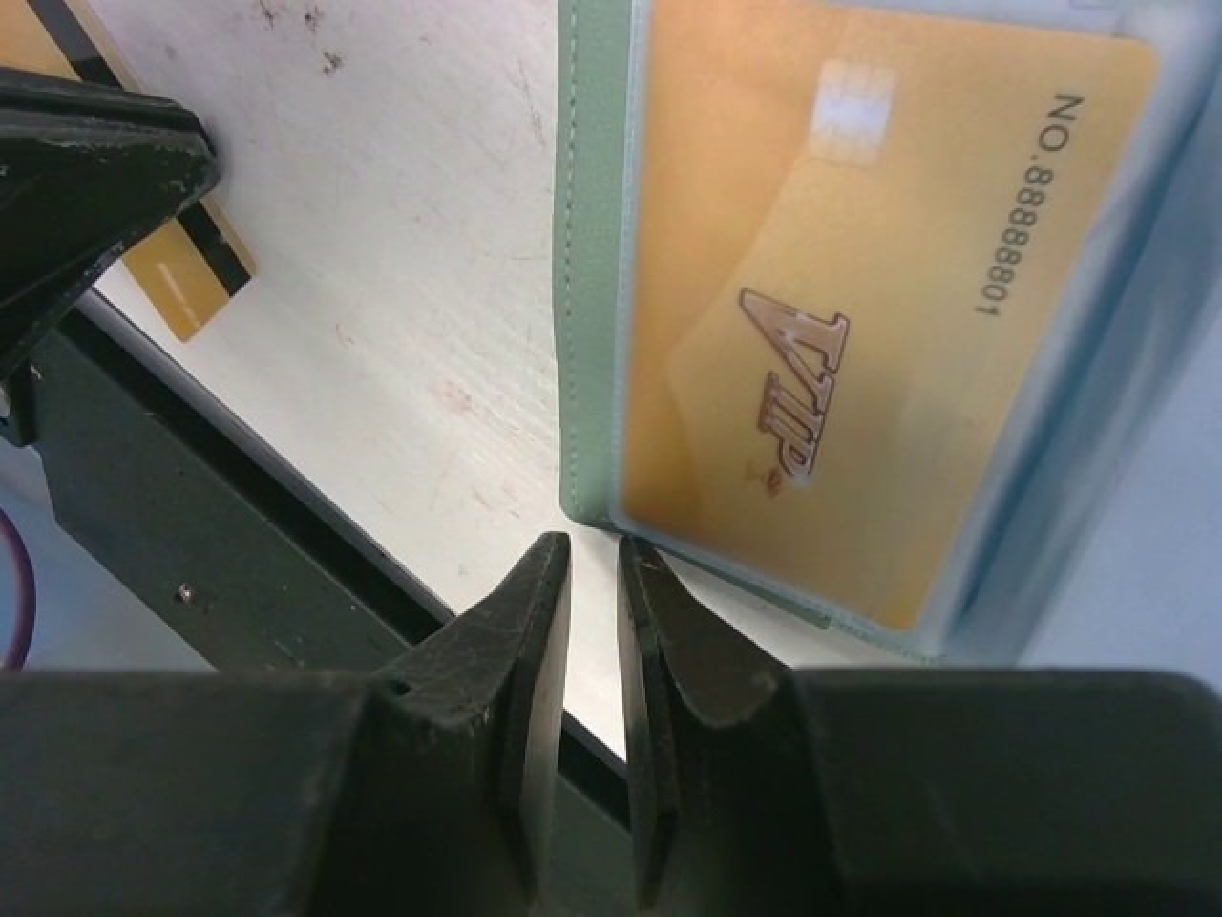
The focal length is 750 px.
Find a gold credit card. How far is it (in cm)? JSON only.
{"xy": [875, 186], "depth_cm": 8.9}
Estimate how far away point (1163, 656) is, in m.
0.10
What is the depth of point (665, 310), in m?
0.11
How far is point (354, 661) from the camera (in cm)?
25.2
